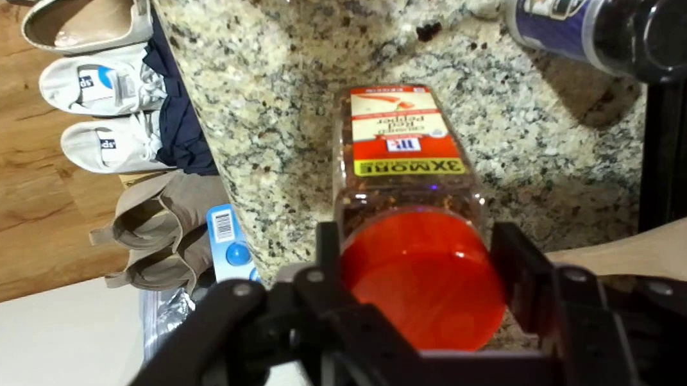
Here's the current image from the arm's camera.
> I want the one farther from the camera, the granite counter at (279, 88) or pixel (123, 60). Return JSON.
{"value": "pixel (123, 60)"}
